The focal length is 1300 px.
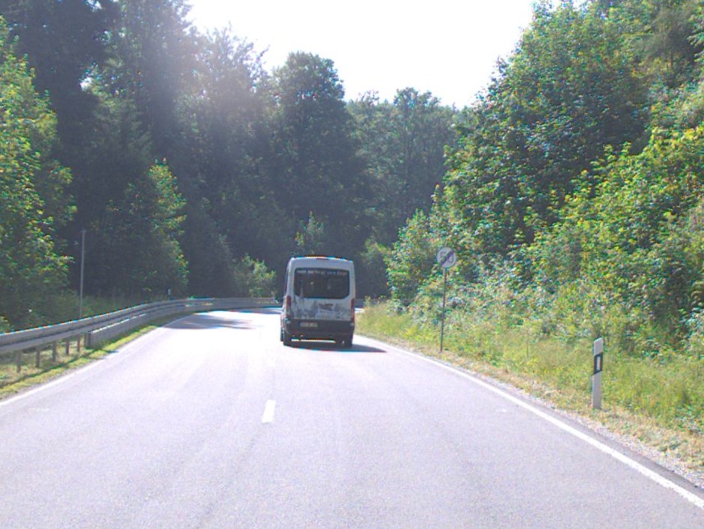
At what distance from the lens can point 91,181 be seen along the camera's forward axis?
77154mm

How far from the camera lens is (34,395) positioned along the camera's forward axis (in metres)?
19.6

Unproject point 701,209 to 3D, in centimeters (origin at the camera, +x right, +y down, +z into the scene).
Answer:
(716, -106, 2625)

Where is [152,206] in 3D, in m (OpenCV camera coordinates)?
(-11.93, -3.32, 79.18)

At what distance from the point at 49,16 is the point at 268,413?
64880 millimetres

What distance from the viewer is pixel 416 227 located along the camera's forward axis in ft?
215

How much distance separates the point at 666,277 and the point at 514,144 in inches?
939

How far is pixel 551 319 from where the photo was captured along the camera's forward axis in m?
32.3

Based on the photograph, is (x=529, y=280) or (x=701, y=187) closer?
(x=701, y=187)

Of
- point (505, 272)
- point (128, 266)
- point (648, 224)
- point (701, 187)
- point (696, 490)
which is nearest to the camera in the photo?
point (696, 490)

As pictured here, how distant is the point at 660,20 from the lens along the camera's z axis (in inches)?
1884

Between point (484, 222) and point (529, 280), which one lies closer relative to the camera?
point (529, 280)

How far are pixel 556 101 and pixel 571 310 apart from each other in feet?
70.6

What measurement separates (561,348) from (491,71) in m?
26.7

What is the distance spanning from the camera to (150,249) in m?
78.1

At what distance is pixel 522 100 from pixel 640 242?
18.8 metres

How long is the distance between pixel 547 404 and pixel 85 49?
219ft

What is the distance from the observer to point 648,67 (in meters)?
55.1

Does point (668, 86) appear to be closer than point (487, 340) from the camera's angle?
No

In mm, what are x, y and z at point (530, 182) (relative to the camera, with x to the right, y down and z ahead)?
(6629, -2898, 48050)

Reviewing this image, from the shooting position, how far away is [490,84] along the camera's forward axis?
51.6 metres

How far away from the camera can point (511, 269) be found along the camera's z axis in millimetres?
42164

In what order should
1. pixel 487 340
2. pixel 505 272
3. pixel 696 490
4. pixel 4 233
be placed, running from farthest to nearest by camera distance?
pixel 505 272 → pixel 4 233 → pixel 487 340 → pixel 696 490
